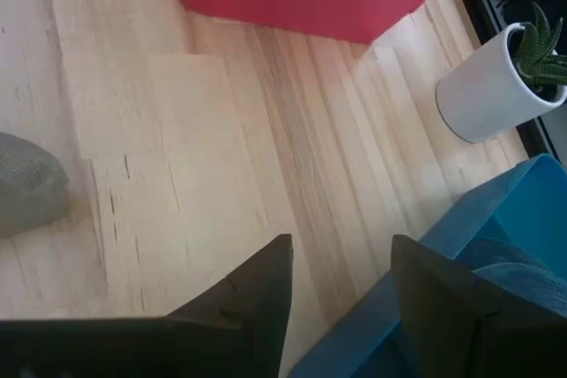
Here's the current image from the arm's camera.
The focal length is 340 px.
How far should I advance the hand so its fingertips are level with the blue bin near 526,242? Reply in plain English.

Along the gripper's pointing direction, the blue bin near 526,242 lies ahead of the fingertips by 6.4 inches.

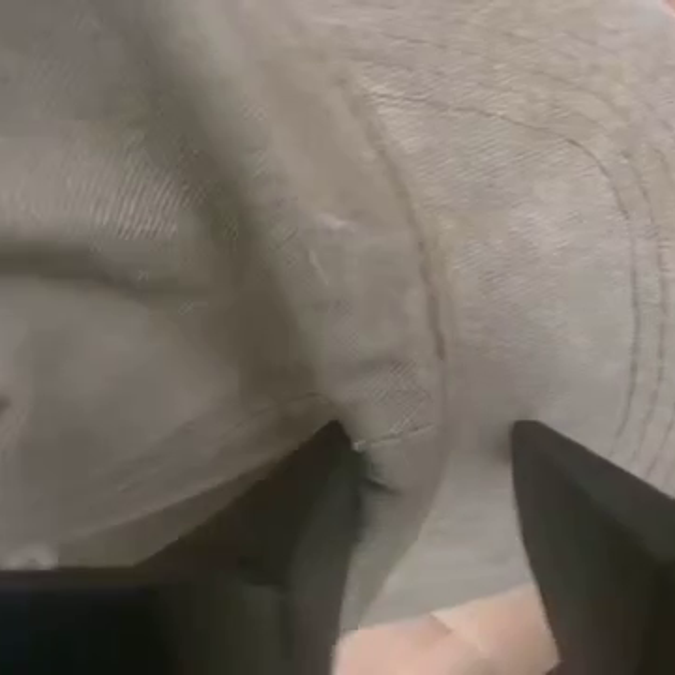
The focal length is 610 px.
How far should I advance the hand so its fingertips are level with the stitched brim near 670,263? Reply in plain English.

Along the gripper's pointing direction, the stitched brim near 670,263 lies ahead of the fingertips by 1.2 inches.

